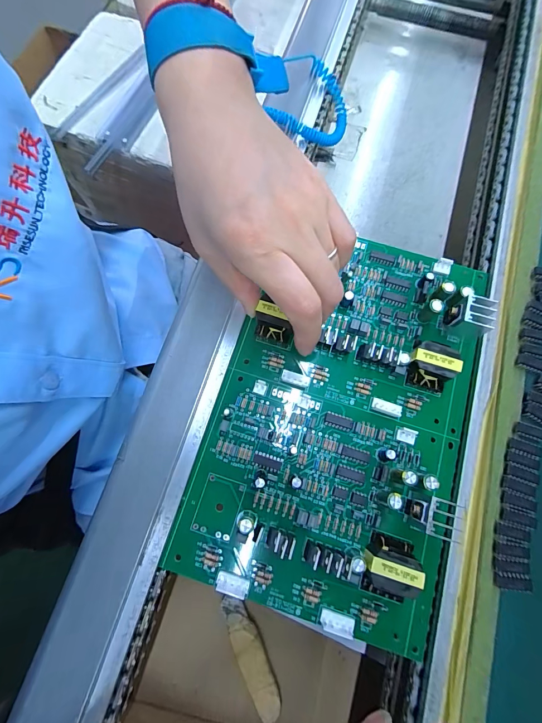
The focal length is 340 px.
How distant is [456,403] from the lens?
237mm

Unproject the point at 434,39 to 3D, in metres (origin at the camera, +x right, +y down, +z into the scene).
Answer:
(0.230, -0.451, 0.476)

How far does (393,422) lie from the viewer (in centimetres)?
23.1

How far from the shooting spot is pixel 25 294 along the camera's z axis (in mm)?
185

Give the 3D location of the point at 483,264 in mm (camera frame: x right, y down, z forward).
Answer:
(168, -77, 269)

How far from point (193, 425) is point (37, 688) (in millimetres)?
160

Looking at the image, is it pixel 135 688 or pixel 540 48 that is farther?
pixel 540 48

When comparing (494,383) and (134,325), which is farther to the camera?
(134,325)

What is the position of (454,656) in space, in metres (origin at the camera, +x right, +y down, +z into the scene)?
(0.103, 0.165, 0.190)

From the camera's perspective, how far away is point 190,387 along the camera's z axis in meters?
0.224

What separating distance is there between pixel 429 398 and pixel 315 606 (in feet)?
0.492

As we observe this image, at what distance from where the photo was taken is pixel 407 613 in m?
0.201

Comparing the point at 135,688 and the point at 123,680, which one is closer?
the point at 123,680

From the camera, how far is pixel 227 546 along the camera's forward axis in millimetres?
211

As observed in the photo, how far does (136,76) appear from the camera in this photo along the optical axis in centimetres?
61.0

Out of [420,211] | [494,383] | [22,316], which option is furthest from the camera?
[420,211]

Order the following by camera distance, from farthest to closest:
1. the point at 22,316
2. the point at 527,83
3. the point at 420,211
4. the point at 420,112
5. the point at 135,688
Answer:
the point at 420,112 > the point at 420,211 > the point at 527,83 > the point at 135,688 > the point at 22,316

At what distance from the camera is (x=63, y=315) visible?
20.6 cm

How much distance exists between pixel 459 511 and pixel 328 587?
0.095 meters

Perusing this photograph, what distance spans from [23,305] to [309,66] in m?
0.301

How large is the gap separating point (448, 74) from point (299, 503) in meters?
0.587

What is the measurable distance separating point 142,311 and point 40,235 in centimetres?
15.5

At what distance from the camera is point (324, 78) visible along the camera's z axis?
295 millimetres
